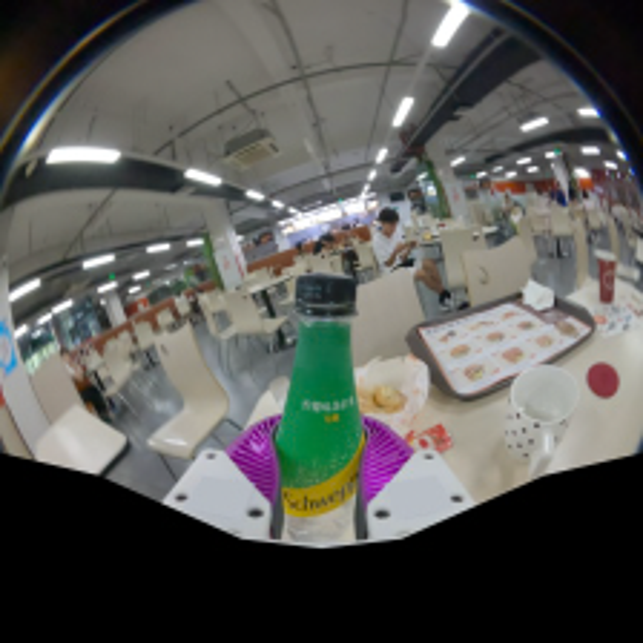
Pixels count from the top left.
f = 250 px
distance camera to the spot at x=480, y=239:
147 cm.
camera range to the tray near x=506, y=348:
37 cm.
the spot at x=472, y=348 depth:
42 cm.
